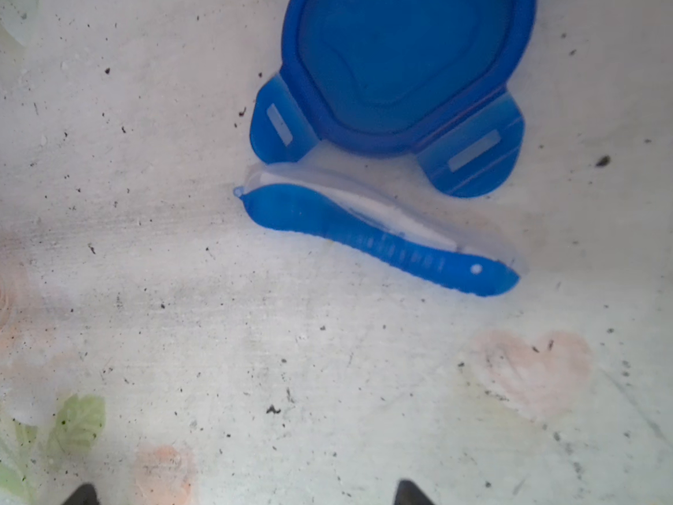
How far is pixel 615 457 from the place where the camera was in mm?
163

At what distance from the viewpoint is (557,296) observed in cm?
16.5

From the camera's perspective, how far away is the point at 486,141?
160 mm

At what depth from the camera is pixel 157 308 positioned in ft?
0.604

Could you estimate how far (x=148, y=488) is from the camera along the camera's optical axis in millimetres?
188

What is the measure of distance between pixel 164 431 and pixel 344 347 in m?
0.105

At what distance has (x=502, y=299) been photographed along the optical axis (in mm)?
167

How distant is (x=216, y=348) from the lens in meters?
0.181

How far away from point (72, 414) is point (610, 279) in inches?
10.17

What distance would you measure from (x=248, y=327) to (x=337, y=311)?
0.043 meters

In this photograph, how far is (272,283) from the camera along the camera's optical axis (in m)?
0.177

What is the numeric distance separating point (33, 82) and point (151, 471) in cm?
21.2

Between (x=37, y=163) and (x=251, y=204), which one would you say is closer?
(x=251, y=204)

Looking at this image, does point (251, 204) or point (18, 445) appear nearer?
point (251, 204)

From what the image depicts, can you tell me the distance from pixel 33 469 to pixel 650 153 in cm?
32.7

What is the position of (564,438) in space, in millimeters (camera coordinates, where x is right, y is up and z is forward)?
(82, -65, 165)

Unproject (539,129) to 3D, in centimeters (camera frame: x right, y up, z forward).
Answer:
(6.9, 4.0, 16.4)

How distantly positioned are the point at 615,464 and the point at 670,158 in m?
0.100

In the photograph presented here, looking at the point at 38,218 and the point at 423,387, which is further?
the point at 38,218

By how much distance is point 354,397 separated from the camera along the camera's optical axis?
174 millimetres

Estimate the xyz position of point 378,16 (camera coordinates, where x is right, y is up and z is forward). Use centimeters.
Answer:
(1.4, 8.4, 16.3)
